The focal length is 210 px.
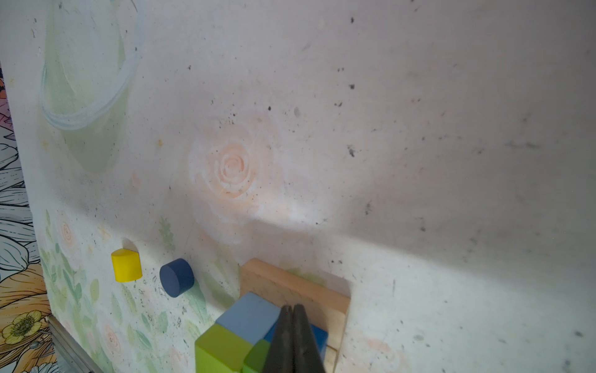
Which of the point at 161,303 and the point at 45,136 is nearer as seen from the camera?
the point at 161,303

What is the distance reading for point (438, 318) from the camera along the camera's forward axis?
0.11 m

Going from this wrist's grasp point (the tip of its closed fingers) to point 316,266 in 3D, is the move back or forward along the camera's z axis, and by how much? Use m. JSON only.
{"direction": "forward", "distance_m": 0.042}

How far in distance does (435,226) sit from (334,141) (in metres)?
0.07

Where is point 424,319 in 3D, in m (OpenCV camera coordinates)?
(0.070, 0.060, 0.111)

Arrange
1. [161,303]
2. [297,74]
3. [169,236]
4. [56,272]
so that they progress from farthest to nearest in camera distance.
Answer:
[56,272] → [161,303] → [169,236] → [297,74]

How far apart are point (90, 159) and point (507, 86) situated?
0.38 meters

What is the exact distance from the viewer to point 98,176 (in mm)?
258

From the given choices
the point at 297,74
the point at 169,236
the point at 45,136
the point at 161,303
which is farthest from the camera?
the point at 45,136

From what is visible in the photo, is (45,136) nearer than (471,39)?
No

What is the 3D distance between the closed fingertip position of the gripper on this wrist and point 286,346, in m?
0.03

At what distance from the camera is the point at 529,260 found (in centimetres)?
8.8

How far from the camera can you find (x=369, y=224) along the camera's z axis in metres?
0.12

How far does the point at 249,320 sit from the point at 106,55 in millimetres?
268

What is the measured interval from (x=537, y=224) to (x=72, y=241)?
523 mm

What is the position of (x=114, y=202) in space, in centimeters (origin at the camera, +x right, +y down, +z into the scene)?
(-21.1, 0.5, 24.8)

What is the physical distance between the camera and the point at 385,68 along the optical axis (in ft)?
0.33

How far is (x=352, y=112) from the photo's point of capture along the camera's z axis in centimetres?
11.1

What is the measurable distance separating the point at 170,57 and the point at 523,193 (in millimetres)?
231

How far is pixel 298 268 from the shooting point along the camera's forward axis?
143 mm

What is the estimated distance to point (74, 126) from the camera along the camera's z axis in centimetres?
26.5

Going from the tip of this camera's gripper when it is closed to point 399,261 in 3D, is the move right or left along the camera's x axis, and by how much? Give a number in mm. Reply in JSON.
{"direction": "right", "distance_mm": 58}

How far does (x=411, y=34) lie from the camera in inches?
3.70

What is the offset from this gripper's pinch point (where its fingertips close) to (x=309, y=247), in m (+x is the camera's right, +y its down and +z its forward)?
(0.012, -0.020, 0.042)

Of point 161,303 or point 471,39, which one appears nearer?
point 471,39

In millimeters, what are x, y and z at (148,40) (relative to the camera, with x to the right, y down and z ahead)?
(-120, -123, 175)

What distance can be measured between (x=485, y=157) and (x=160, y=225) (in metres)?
0.25
